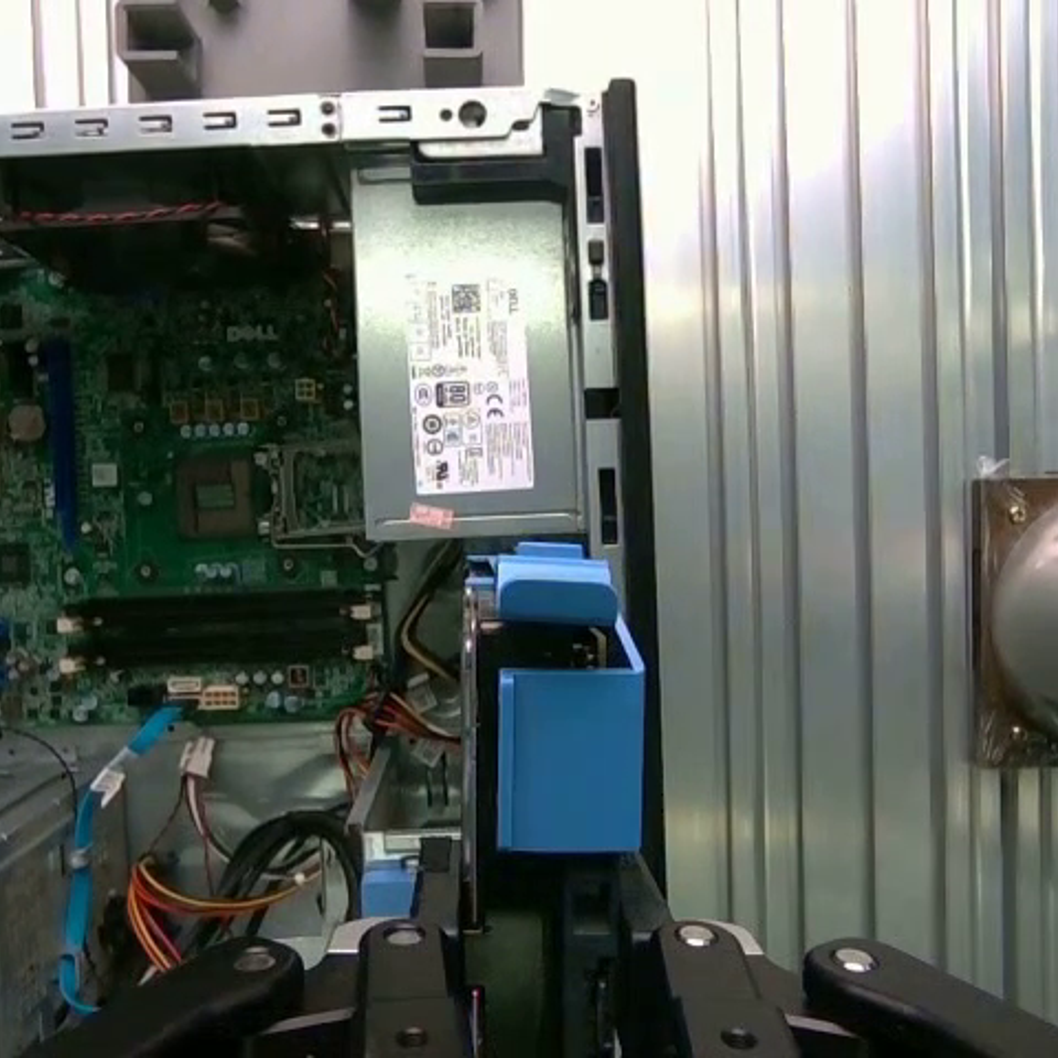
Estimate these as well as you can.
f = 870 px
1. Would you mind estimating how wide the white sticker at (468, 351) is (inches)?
1.6 in
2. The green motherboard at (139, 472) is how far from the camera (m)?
0.452 m
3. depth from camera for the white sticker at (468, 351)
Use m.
0.313 m
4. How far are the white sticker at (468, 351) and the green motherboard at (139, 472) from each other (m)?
0.225 m
